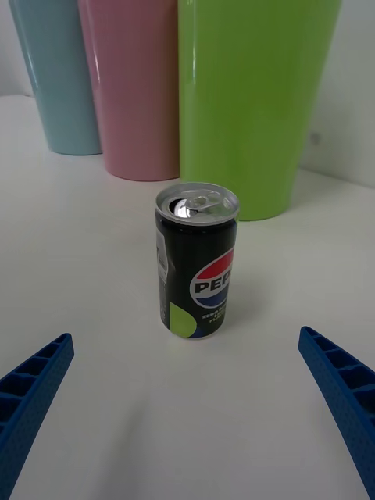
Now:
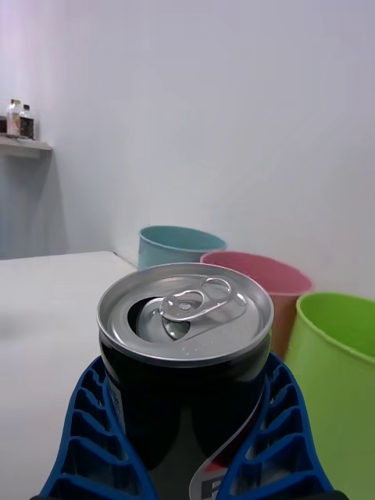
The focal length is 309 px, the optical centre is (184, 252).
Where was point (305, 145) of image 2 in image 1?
out of view
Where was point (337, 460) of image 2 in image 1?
[230, 136]
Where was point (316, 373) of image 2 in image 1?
[197, 45]
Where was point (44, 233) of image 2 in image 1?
out of view
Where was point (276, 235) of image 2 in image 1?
out of view
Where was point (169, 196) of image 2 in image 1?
out of view
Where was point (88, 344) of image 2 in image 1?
out of view
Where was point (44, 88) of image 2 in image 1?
out of view
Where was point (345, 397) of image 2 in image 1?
[224, 53]
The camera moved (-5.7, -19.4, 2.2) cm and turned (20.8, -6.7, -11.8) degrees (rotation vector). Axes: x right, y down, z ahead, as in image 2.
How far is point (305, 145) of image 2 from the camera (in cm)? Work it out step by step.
In image 1: out of view, so can't triangulate
Estimated depth ≈ 53.6 cm
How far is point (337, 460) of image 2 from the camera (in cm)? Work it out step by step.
In image 1: (230, 136)
Lens distortion: too large to triangulate
Estimated depth ≈ 30.3 cm
